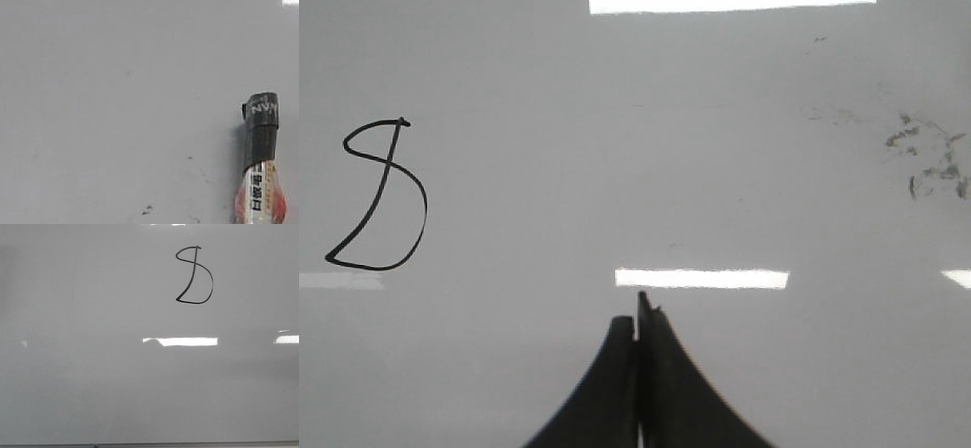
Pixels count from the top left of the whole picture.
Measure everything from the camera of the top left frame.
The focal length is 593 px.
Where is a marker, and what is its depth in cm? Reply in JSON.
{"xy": [259, 189], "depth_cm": 33.2}
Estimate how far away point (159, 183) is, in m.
0.361
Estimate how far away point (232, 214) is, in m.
0.355
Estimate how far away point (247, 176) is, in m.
0.337
